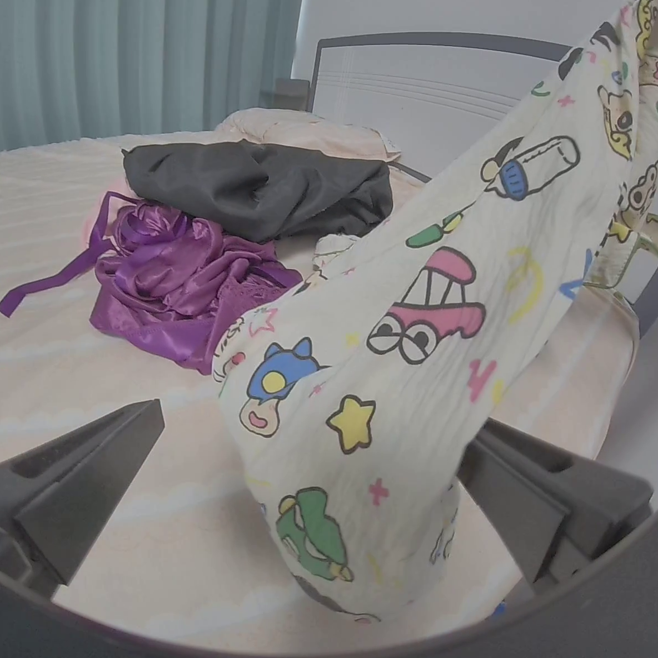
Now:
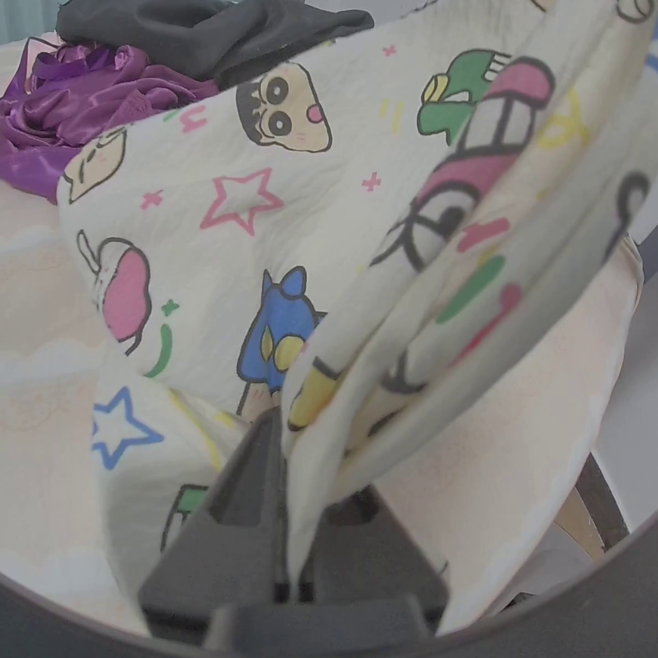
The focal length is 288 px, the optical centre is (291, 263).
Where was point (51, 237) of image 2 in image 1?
[190, 397]
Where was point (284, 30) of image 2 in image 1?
[324, 196]
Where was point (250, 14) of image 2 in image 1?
[297, 188]
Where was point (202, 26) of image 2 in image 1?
[264, 204]
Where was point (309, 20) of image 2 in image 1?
[341, 182]
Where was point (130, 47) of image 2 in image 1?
[207, 221]
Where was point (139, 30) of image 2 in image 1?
[217, 211]
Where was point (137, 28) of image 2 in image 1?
[215, 209]
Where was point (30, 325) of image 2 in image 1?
[202, 465]
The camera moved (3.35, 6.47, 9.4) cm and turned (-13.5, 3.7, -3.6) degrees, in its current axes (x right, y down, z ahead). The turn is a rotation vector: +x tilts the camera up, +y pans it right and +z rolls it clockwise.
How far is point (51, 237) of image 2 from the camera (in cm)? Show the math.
Same point in image 1: (190, 397)
Lens distortion: too large to triangulate
Depth by eye ≈ 12.9 cm
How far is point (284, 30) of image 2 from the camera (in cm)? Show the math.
Same point in image 1: (324, 196)
Lens distortion: too large to triangulate
Depth by eye ≈ 23.2 cm
